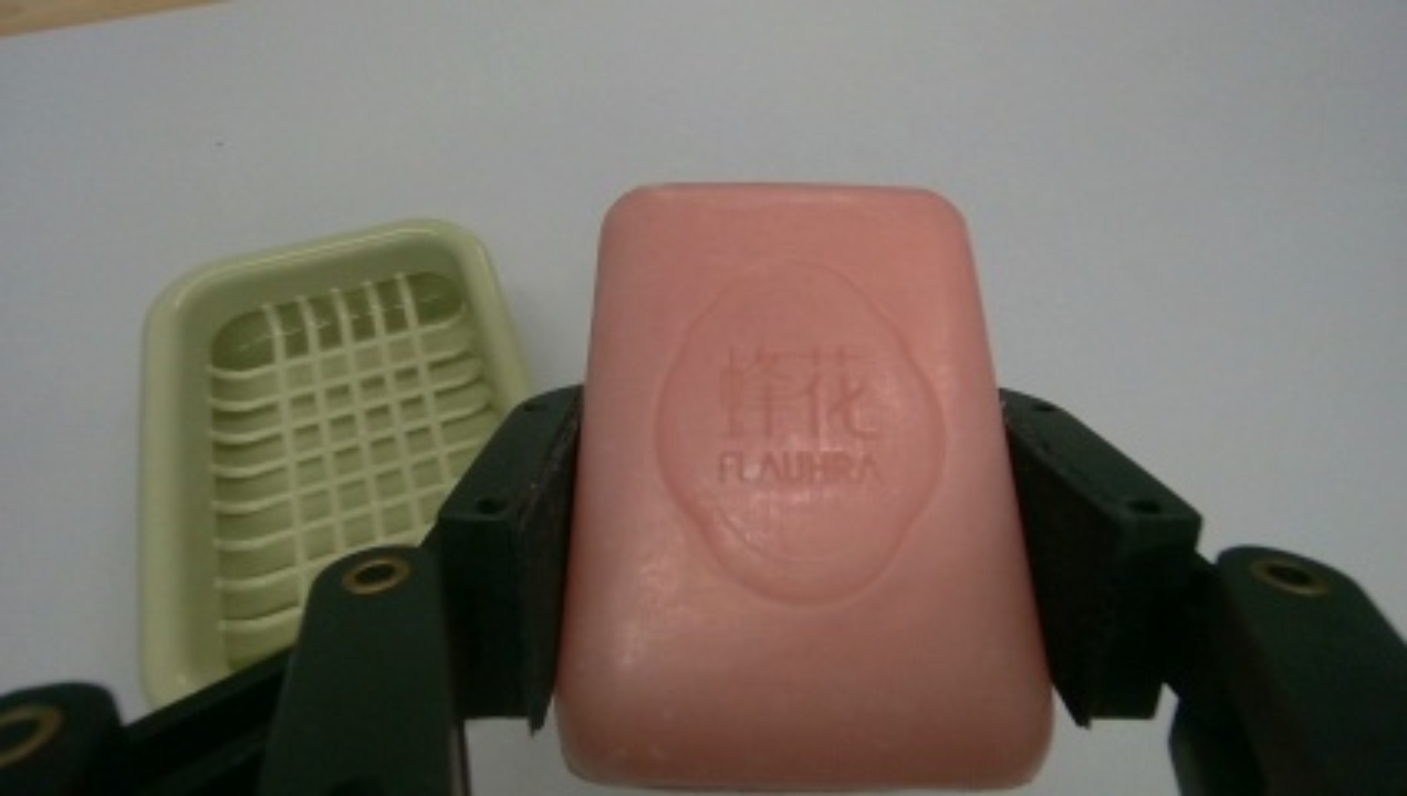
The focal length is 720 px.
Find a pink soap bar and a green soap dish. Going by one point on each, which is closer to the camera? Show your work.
Pink soap bar: at (804, 635), depth: about 6.6 cm
Green soap dish: at (333, 373), depth: about 19.0 cm
Comparison: 6.6 < 19.0
Closer: pink soap bar
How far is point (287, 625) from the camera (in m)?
0.16
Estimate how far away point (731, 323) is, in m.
0.08
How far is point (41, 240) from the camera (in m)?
0.23
